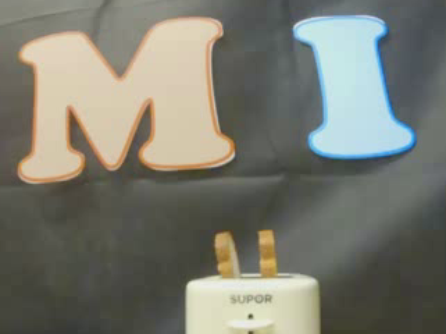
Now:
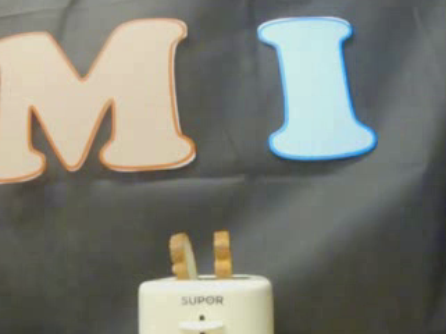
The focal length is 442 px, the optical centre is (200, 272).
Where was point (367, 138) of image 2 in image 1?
[406, 136]
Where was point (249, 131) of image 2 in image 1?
[288, 130]
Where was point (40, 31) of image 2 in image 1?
[75, 31]
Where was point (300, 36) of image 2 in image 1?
[336, 35]
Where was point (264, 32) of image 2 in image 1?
[300, 31]
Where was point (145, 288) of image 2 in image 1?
[192, 287]
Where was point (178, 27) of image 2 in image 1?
[213, 26]
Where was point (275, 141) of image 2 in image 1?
[315, 139]
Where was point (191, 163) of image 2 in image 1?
[230, 162]
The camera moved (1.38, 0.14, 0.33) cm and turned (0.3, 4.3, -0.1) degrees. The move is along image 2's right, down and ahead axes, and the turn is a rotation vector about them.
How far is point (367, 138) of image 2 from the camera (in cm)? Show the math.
Match in image 1: (406, 136)
Lens distortion: too large to triangulate
Depth ≈ 69.3 cm
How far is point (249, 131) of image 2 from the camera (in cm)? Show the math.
Match in image 1: (288, 130)
Lens distortion: too large to triangulate
Depth ≈ 73.4 cm
